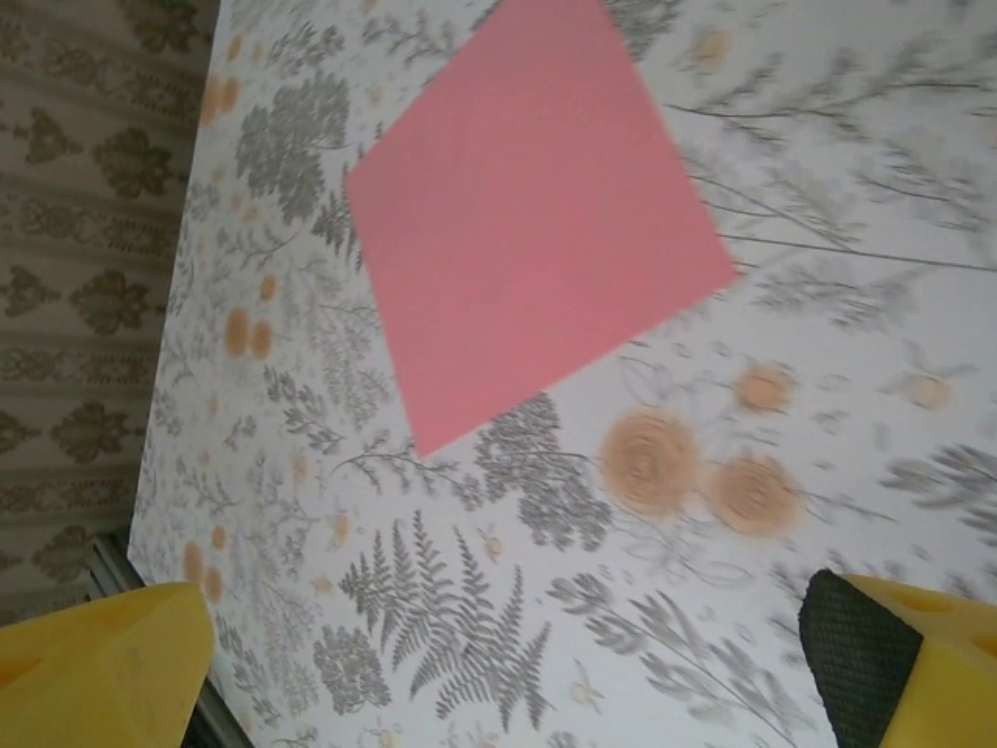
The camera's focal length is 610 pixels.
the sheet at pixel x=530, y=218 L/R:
Right
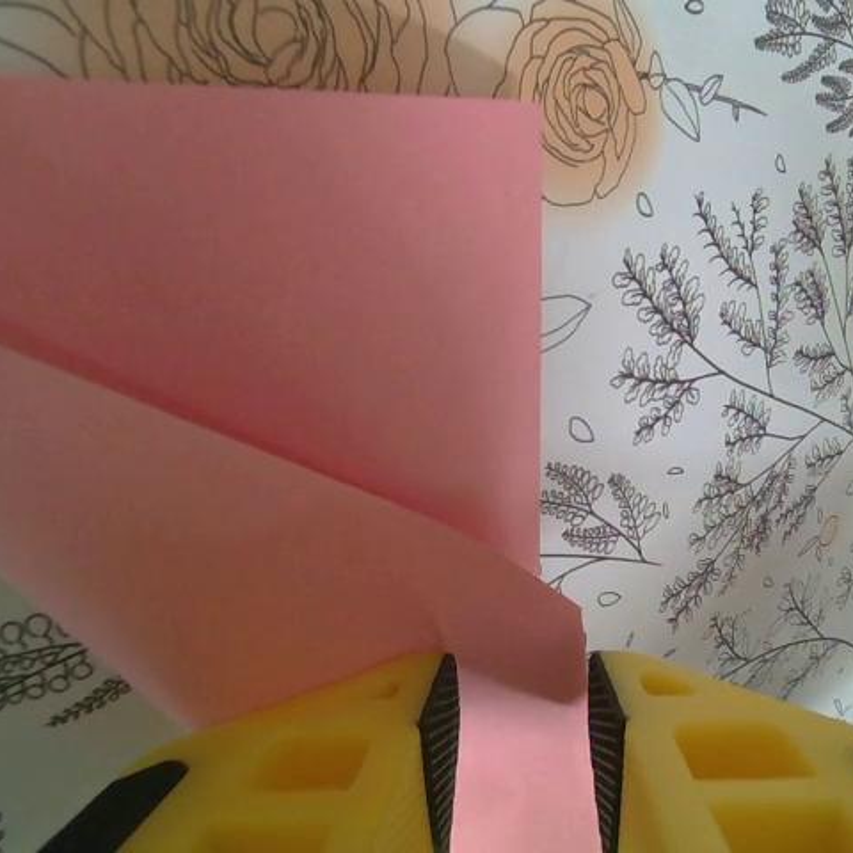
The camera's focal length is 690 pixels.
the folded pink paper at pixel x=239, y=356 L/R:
Left
